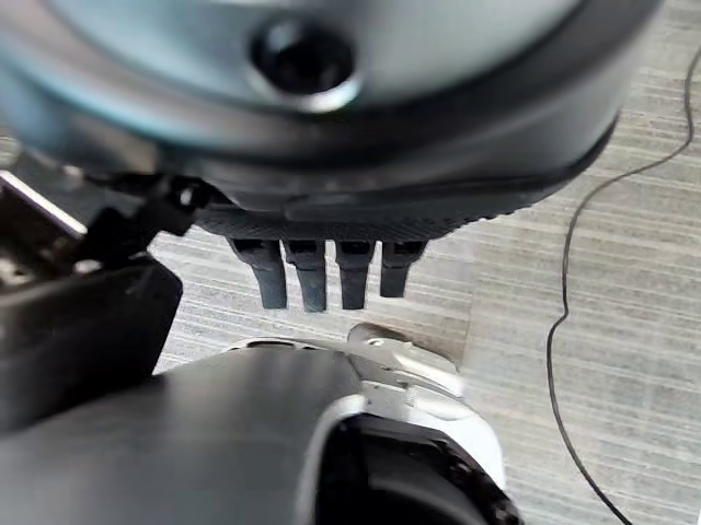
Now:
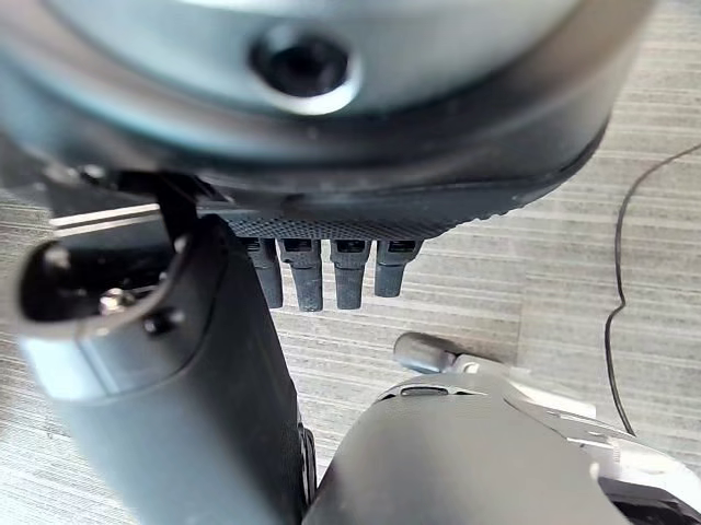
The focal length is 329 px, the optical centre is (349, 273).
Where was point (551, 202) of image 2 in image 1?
hidden
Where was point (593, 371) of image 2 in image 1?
[532, 373]
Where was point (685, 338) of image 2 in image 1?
[621, 348]
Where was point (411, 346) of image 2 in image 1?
[364, 336]
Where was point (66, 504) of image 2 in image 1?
hidden
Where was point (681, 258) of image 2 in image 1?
[624, 272]
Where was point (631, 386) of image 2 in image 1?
[567, 390]
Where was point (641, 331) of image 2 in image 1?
[580, 338]
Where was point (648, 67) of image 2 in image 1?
hidden
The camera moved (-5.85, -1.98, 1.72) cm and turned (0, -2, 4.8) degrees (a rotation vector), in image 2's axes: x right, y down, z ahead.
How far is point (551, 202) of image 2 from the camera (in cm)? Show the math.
Match in image 1: hidden, so can't triangulate
Depth: about 62.9 cm
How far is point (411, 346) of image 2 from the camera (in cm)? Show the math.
Match in image 1: (364, 336)
Lens distortion: small
With the camera's turn undone = (364, 336) rotated by (0, 2, -4.8) degrees = (381, 334)
Disparity in x = 381 - 411 = -30 px
Pixels from centre = 381 - 349 = 32 px
Depth = (focal length * move right - pixels from centre * move ahead) / disparity = (329 * (-5.85) - 32 * 1.72) / (-30) = (-1924.65 - 55.04) / (-30) = -1979.69 / (-30) = 66.0 cm
